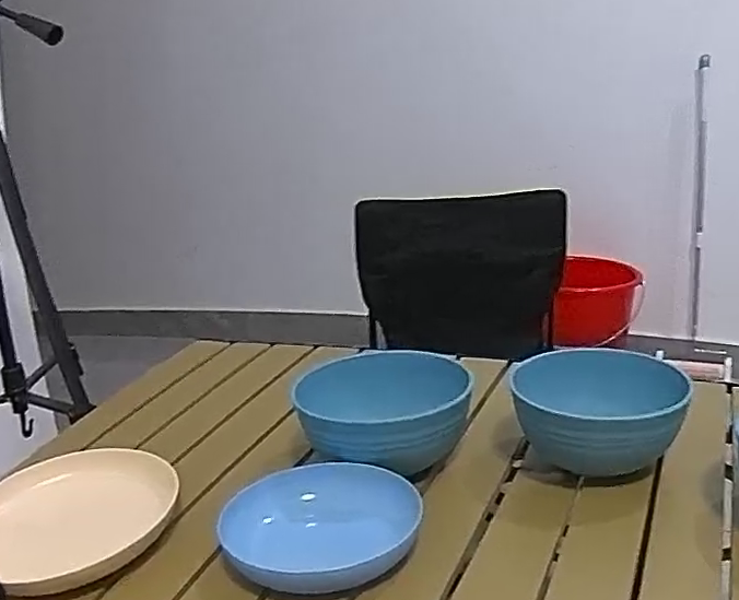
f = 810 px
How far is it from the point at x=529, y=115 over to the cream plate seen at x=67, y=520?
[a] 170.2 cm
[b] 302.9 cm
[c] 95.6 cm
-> [a] 170.2 cm
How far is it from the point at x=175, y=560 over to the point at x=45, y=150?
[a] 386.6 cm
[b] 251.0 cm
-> [b] 251.0 cm
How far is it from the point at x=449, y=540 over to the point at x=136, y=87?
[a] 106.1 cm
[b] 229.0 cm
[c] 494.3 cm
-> [b] 229.0 cm
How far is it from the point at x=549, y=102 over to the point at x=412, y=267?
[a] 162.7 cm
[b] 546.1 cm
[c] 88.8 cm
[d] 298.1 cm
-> [c] 88.8 cm
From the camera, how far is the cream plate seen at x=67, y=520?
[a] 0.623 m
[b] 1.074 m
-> [a] 0.623 m
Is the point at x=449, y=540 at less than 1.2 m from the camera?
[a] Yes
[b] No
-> [a] Yes
